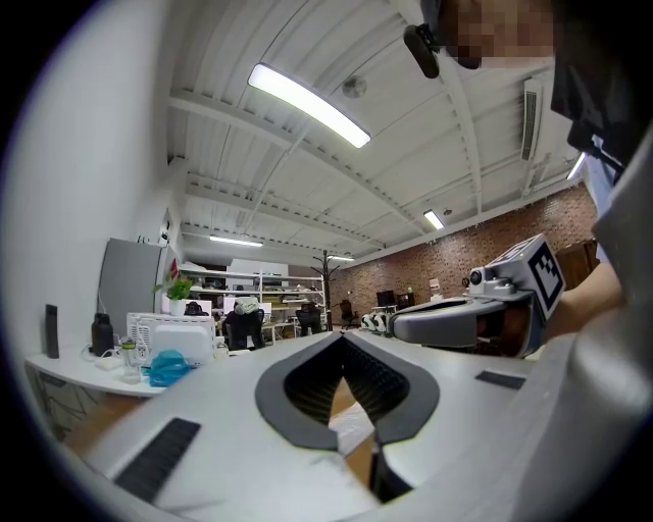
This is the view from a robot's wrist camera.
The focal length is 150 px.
Distance to the point at (418,272) exceeds distance to the point at (241,145) by how much?
Options: 536 cm | 251 cm
251 cm

Compared with the point at (340,233), is the point at (233,155) farther from the camera?
Options: Yes | No
No

Determine whether the point at (400,211) or the point at (375,353) is closer to the camera.
Options: the point at (375,353) | the point at (400,211)
the point at (375,353)

Give me the range from the camera to the point at (316,215).
Options: 498 cm | 824 cm | 301 cm
301 cm

Please give distance of the point at (418,272) from the point at (375,353).
Options: 442 cm | 247 cm
442 cm

Now find how far the point at (340,233) is from the point at (233,155).
Options: 27 cm | 58 cm | 123 cm | 262 cm
262 cm

